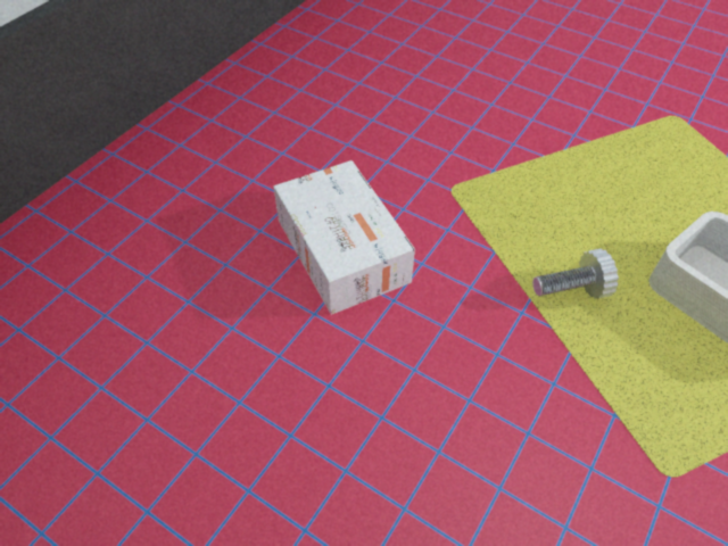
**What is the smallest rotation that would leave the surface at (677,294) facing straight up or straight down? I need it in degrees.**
90

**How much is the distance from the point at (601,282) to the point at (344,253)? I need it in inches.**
9.8

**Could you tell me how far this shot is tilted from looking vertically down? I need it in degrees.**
38

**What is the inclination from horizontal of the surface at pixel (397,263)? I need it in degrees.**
90

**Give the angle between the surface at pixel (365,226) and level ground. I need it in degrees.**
0

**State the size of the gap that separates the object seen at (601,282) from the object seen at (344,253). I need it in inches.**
4.7

